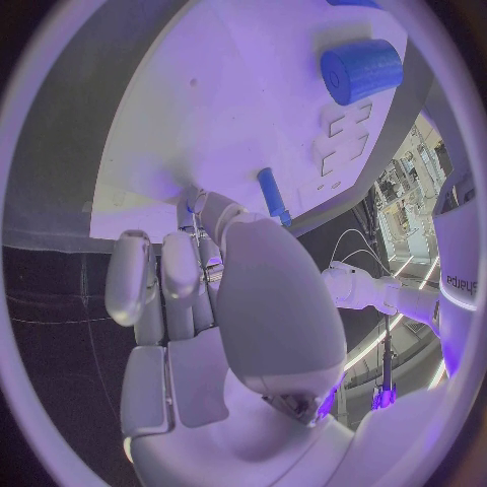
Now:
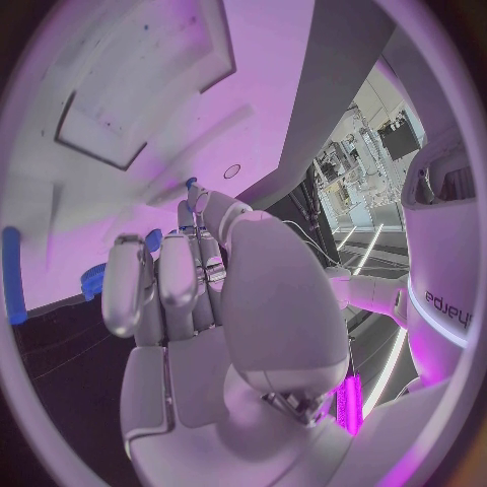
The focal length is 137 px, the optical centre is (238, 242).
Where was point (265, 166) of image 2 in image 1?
[347, 184]
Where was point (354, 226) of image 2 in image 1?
[411, 256]
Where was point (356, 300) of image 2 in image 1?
[403, 309]
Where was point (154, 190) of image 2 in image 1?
[306, 186]
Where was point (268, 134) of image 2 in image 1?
[355, 168]
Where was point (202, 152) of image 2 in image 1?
[331, 174]
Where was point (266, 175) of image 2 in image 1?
[345, 190]
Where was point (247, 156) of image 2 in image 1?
[342, 178]
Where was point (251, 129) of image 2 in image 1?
[349, 166]
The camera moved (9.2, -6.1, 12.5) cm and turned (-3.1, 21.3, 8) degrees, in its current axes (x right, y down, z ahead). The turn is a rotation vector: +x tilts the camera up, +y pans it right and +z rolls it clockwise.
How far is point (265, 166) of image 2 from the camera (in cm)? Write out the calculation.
In image 1: (347, 184)
Lens distortion: too large to triangulate
Depth by eye ≈ 20.3 cm
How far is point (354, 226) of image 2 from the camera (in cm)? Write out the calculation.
In image 1: (411, 256)
Lens distortion: too large to triangulate
Depth by eye ≈ 357.2 cm
